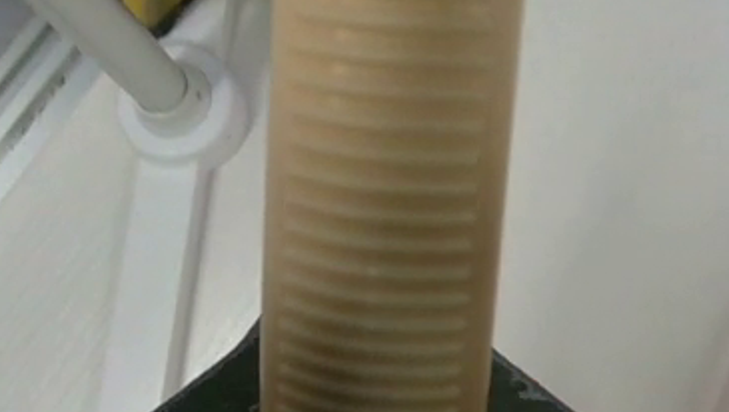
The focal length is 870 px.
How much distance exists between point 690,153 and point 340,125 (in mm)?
370

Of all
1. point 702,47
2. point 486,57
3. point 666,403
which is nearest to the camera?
point 486,57

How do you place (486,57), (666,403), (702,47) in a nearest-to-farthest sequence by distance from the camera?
(486,57) → (666,403) → (702,47)

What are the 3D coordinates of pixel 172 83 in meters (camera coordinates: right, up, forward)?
(-0.081, 0.052, 0.366)

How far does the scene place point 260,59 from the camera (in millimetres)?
426

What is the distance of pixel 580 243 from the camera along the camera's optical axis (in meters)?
0.40

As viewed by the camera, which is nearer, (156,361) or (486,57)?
(486,57)

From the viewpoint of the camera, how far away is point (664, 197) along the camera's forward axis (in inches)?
15.72

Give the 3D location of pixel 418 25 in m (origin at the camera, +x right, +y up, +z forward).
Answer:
(0.004, 0.013, 0.064)

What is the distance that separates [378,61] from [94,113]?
384mm

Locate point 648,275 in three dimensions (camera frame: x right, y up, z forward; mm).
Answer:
(130, -31, 393)

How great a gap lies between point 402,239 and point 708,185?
366mm

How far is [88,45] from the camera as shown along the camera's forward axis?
307mm

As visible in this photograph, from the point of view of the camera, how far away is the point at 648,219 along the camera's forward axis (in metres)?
0.40

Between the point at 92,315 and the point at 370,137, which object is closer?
the point at 370,137

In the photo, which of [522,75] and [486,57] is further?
[522,75]

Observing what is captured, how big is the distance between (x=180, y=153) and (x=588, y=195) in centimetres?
18.9

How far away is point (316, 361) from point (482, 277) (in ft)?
0.05

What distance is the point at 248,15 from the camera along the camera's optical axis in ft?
1.41

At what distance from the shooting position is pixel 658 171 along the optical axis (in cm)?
40.2

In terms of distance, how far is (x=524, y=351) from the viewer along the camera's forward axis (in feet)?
1.28

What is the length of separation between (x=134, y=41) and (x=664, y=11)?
25.2 cm

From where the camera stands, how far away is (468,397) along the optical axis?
74mm
